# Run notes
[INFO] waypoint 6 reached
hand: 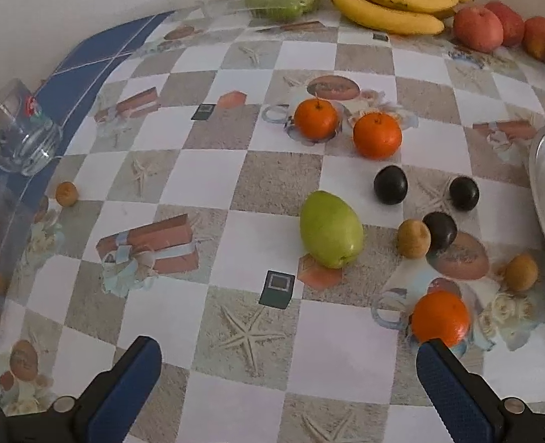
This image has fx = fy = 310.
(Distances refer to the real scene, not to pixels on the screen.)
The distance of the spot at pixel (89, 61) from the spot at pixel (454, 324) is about 66.2 cm.
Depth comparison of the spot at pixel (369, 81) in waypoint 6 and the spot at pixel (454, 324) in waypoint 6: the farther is the spot at pixel (369, 81) in waypoint 6.
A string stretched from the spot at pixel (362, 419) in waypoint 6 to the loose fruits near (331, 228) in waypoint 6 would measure 12.3 cm.
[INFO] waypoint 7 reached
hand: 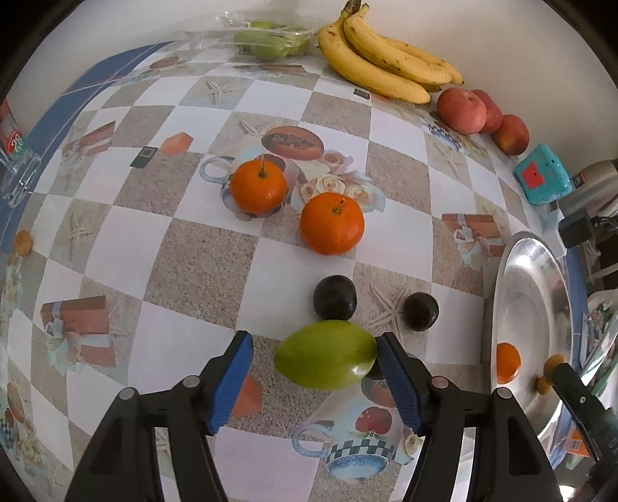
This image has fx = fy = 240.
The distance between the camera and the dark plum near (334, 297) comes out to 13.0 cm.
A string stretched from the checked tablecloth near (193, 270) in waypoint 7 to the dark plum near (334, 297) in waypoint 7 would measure 9.1 cm.
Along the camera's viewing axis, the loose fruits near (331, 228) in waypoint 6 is 18.6 cm out.
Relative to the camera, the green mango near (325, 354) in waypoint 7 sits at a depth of 11.2 cm.
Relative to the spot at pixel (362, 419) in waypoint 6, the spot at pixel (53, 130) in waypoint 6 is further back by 18.1 cm.
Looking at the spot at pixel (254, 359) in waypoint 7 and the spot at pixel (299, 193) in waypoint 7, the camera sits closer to the spot at pixel (254, 359) in waypoint 7.
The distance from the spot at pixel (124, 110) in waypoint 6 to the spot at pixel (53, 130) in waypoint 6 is 12.1 cm.
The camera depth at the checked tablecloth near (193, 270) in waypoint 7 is 14.0 cm.
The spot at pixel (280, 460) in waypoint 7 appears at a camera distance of 11.5 cm.
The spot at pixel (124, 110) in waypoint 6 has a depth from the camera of 33.7 cm.
